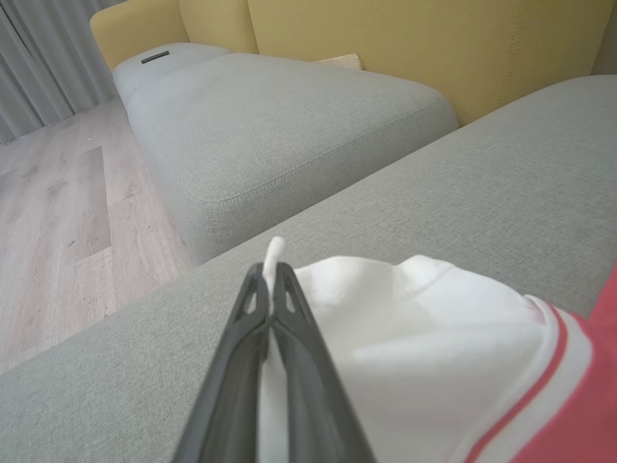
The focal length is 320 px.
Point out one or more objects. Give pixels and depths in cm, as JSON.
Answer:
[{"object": "yellow backrest", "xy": [403, 33], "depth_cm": 72.1}]

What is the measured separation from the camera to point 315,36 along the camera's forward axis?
0.995m

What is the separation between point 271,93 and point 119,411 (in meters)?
0.678

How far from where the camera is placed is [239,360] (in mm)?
67

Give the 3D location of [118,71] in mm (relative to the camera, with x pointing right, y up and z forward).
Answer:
(-1171, 997, 1825)

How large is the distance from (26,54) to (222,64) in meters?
2.724

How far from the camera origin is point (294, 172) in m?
0.510

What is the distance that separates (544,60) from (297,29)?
2.453 ft

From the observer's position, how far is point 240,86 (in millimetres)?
798

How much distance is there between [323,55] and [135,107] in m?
0.649

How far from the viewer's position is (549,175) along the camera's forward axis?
0.312 meters

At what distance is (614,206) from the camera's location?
10.51 inches

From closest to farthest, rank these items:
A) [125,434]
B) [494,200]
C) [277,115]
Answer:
[125,434], [494,200], [277,115]

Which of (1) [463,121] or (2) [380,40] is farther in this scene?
(2) [380,40]

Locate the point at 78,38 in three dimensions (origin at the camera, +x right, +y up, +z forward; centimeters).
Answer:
(-207.1, 176.3, 259.4)

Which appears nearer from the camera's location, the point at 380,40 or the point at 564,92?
the point at 564,92

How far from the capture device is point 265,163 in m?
0.511

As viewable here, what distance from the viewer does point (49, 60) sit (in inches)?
100.36
